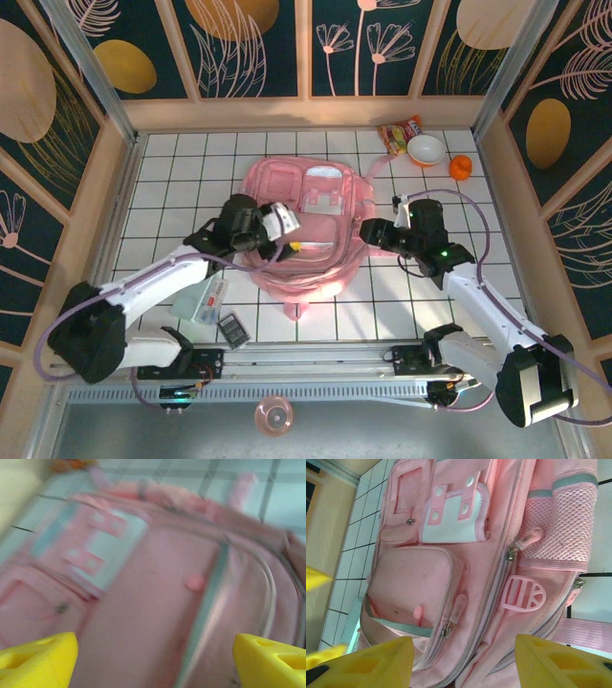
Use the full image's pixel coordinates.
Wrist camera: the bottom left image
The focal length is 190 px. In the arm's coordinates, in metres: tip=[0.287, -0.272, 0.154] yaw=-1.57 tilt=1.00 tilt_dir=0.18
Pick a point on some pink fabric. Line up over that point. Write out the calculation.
Pink fabric: at (153, 602)
Spot straight below the gripper: (177, 657)
Gap right in the picture ~ -0.021 m
Gap up in the picture ~ 0.050 m
Picture right, in the arm's axes = (cos(yaw), sin(yaw)) = (cos(-1.57), sin(-1.57)) = (0.001, -1.000)
Picture up, in the arm's axes = (-sin(yaw), cos(yaw)) = (1.000, 0.001)
Move = gap right * picture right + gap up * picture up = -0.021 * (0.001, -1.000) + 0.050 * (1.000, 0.001) = (0.050, 0.021) m
Goal = tip + move = (0.287, -0.272) + (0.050, 0.021) = (0.337, -0.251) m
Length of the move = sqrt(0.050**2 + 0.021**2) = 0.054 m
Lined up before the move (within 0.02 m)? 0.054 >= 0.02, so no
